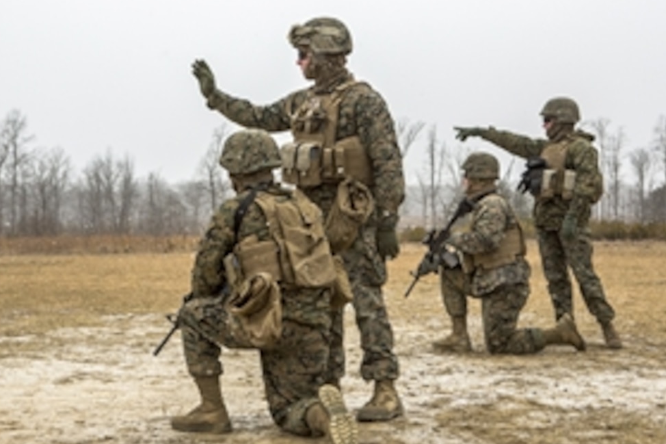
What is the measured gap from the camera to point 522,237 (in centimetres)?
748

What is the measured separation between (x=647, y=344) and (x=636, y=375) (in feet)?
5.43

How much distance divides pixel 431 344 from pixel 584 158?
2.08 metres

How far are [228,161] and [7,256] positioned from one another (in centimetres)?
2377

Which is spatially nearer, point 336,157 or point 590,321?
point 336,157

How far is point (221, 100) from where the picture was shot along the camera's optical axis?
18.9ft

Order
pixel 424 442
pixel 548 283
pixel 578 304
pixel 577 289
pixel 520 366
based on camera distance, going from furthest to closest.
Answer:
pixel 577 289
pixel 578 304
pixel 548 283
pixel 520 366
pixel 424 442

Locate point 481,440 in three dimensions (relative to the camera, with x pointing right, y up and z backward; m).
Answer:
(0.75, -1.10, -4.57)

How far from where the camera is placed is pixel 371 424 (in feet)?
16.1

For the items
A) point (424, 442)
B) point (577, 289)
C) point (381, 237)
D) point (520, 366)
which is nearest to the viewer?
point (424, 442)

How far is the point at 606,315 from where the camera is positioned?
25.1ft

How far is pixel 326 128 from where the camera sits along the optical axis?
538cm

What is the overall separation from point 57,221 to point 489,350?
58.0 meters

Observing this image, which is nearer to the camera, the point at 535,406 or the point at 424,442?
the point at 424,442

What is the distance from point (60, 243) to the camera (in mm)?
29581

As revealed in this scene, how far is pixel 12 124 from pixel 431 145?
31.2 meters

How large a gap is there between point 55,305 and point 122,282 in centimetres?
374

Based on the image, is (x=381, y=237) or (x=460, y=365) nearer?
(x=381, y=237)

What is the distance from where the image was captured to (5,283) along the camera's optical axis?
1495 cm

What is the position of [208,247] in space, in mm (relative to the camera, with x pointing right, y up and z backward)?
(-628, -128, -4579)

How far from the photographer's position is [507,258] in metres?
7.35

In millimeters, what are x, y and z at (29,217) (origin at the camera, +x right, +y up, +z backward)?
(-22558, 305, -67151)

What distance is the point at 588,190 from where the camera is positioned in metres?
7.47
